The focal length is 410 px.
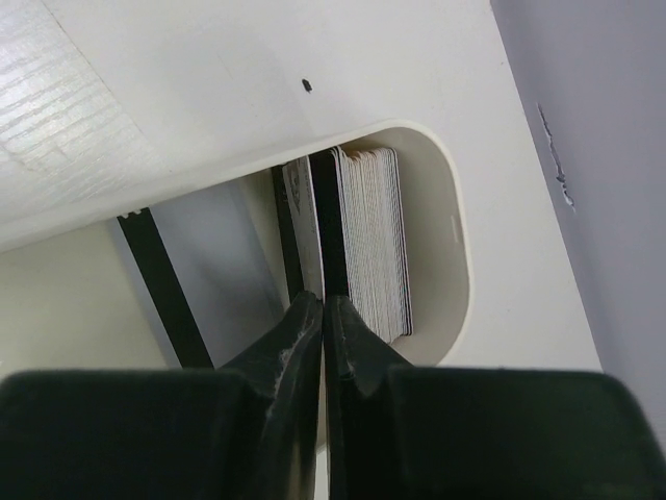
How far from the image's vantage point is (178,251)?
18.0 centimetres

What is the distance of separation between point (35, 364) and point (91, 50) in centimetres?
12.3

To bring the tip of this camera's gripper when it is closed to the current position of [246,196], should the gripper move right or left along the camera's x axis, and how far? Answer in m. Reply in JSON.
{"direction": "left", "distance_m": 0.038}

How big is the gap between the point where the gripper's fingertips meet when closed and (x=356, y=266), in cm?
1.9

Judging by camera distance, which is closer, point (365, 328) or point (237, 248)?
point (365, 328)

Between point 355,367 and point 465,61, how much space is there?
0.26 m

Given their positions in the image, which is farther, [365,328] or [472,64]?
[472,64]

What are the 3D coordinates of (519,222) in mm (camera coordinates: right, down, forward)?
(152, -20, 326)

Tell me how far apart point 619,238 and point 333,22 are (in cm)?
29.7

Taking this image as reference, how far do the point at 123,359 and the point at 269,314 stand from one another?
0.224 ft

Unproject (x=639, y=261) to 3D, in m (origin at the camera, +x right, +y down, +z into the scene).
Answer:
(0.262, 0.013, 0.342)

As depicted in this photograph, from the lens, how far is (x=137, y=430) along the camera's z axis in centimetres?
3.0

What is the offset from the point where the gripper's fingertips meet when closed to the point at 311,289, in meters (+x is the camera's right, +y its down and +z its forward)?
(-0.005, -0.002, 0.010)

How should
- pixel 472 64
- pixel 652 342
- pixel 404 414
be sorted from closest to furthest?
pixel 404 414
pixel 472 64
pixel 652 342

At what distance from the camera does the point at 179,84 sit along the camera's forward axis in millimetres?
174

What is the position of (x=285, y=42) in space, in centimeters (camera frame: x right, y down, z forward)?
(-2.2, -10.0, 19.8)

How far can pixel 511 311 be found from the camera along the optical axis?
0.34 meters

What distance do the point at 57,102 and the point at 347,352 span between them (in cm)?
14.7

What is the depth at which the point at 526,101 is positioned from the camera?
1.017ft

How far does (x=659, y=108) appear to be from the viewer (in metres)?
0.26

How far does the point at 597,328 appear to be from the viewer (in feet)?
1.40

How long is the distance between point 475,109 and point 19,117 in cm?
25.5

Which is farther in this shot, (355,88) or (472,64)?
(472,64)

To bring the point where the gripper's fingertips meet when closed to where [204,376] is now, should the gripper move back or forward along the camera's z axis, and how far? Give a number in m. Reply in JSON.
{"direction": "back", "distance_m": 0.117}

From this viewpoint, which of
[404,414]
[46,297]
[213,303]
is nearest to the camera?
[404,414]

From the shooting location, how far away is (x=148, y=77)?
0.17 m

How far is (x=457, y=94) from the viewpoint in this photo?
26.8 cm
